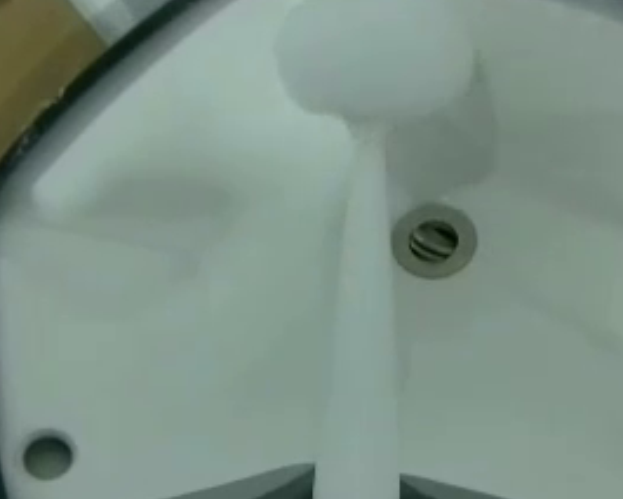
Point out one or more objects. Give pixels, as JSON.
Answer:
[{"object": "cleaning brush", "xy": [367, 271]}]

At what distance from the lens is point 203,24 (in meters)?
0.271

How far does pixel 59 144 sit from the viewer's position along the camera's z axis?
10.31 inches

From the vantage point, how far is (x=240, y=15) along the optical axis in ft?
0.906

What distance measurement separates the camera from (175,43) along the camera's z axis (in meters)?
0.269
